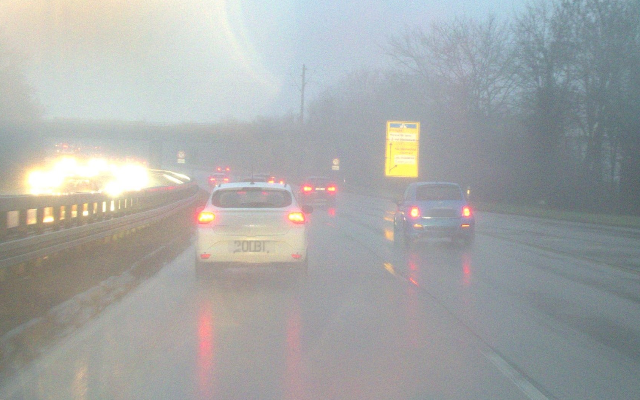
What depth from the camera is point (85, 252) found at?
23635 millimetres

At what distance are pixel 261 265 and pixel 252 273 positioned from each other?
0.20 metres

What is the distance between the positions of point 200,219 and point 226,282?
97cm

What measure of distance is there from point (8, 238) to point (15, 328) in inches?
188

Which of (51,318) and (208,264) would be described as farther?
(208,264)

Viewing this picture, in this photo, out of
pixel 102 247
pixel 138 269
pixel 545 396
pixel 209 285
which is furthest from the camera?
pixel 102 247

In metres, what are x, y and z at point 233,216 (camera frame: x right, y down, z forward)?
(-1.24, 0.23, 18.67)

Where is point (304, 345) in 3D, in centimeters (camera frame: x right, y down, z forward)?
(-22, 206, 1858)

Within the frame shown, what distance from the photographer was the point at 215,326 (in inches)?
731

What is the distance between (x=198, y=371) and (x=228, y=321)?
0.82 metres

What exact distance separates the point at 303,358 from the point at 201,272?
6.26 feet

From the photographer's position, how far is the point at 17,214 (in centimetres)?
1717

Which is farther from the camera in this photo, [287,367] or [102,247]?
[102,247]

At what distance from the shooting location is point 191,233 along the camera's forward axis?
1857 cm

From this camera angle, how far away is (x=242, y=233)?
733 inches

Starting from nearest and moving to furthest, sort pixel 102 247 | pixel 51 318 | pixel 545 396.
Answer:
pixel 545 396 → pixel 51 318 → pixel 102 247

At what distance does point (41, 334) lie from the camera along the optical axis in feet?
39.4

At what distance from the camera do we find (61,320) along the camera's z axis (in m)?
13.3

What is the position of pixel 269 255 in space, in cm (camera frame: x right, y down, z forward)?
(-72, 79, 1855)

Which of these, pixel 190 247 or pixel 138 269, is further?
pixel 138 269

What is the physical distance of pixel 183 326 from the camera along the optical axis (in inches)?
725

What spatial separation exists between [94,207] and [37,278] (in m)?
5.91

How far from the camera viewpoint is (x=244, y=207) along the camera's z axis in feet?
61.1
